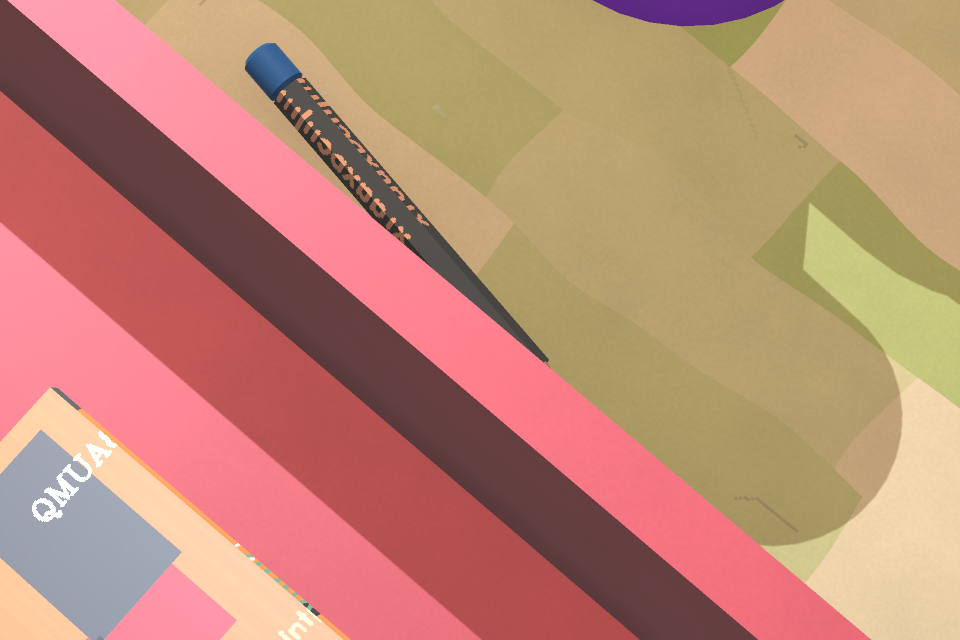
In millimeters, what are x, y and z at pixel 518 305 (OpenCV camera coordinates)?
(8, -3, 552)

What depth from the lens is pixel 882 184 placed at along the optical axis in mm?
556

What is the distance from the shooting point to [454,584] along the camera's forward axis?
21.16 inches

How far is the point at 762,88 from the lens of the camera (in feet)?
1.839

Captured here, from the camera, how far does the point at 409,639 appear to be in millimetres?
535

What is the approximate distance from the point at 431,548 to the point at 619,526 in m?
0.117

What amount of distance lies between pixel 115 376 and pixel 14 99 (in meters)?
0.060

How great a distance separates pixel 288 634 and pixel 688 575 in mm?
74

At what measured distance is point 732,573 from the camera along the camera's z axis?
420mm

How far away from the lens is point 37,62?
477 mm

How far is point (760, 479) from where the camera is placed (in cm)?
54.4

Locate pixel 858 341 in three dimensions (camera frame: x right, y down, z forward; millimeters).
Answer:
(76, 4, 550)

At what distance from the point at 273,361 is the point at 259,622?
0.323 feet

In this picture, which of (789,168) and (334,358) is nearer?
(334,358)

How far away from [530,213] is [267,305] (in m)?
0.061

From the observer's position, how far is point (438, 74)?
562mm

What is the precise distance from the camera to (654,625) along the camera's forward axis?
499 millimetres

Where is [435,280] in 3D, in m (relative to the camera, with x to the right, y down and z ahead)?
(-0.007, -0.006, 0.430)

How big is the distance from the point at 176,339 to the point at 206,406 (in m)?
0.015
